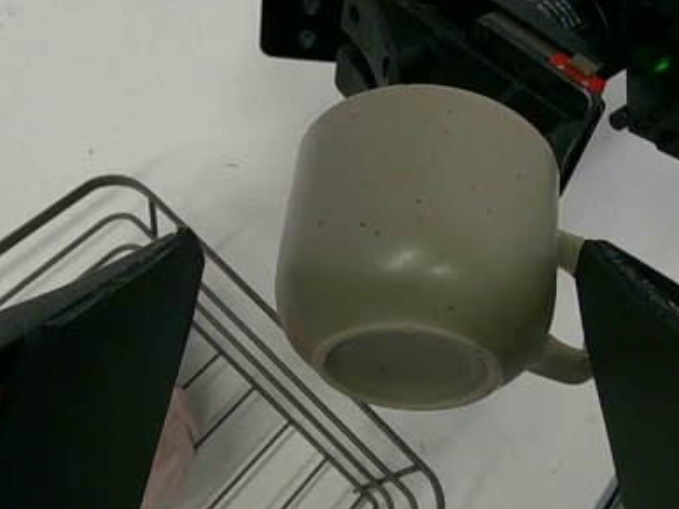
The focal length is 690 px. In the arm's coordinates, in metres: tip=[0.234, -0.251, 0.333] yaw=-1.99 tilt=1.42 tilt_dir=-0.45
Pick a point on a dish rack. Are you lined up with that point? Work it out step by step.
Dish rack: pixel (305, 490)
Going straight down, the gripper lands at: (297, 455)
Offset right in the picture: about 0.006 m
Offset up in the picture: about -0.019 m
Picture right, in the arm's axes = (cos(yaw), sin(yaw)) = (cos(-1.99), sin(-1.99)) = (-0.407, -0.913)
Picture up, in the arm's axes = (-sin(yaw), cos(yaw)) = (0.913, -0.407)
Move = offset right * picture right + offset up * picture up = 0.006 * (-0.407, -0.913) + (-0.019) * (0.913, -0.407) = (-0.020, 0.002) m
Target = tip + move = (0.234, -0.251) + (-0.020, 0.002) = (0.214, -0.249) m
Length of the move = sqrt((-0.020)^2 + 0.002^2) = 0.02010 m
Lined up (within 0.02 m)? 0.02010 >= 0.02, so no
